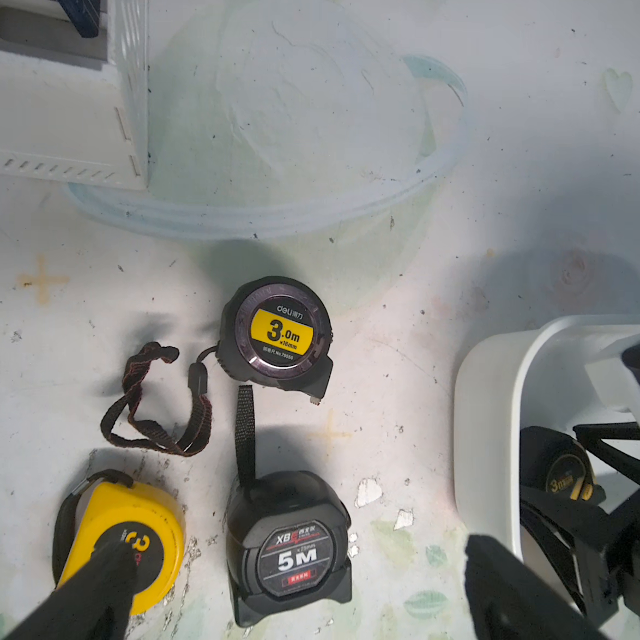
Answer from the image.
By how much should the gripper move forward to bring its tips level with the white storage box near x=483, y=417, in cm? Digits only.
11
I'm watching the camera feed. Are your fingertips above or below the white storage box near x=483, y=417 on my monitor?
below
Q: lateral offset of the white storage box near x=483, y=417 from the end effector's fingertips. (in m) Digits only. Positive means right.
+0.11
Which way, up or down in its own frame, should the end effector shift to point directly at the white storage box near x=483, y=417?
down
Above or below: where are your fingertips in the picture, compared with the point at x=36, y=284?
below
